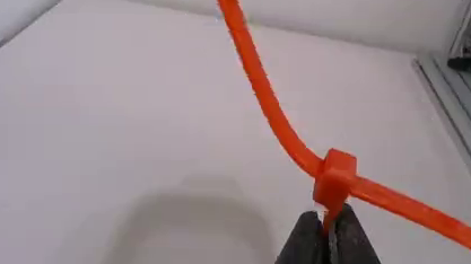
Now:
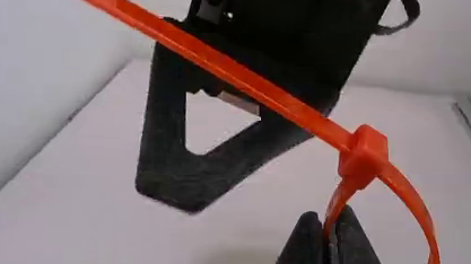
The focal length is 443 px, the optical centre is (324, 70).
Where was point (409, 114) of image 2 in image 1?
[370, 68]
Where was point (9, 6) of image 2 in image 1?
out of view
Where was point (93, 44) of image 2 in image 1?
out of view
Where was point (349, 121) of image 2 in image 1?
[308, 70]
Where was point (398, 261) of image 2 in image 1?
hidden
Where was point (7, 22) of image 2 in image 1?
out of view
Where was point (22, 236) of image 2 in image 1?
out of view
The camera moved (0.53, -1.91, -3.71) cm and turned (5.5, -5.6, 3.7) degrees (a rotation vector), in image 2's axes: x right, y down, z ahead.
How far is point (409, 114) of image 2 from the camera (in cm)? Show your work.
Same point in image 1: (370, 68)
Lens distortion: small
Without the rotation = (370, 68) rotated by (-5.5, 5.6, -3.7) degrees = (416, 106)
Shift in y = 106 - 114 = -8 px, too small to triangulate
Depth by eye ≈ 87.3 cm
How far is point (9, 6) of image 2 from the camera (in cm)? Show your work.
Same point in image 1: out of view, so can't triangulate
Depth by eye ≈ 52.2 cm
